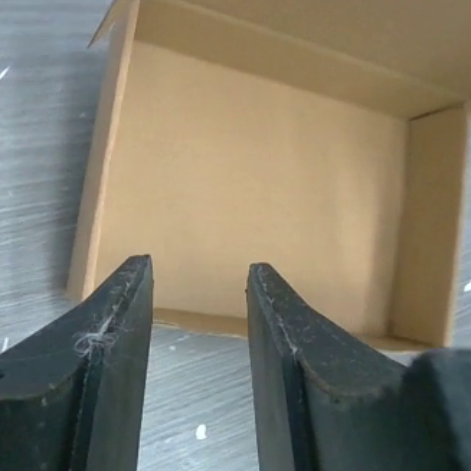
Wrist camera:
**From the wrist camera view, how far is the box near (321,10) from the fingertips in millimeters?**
218

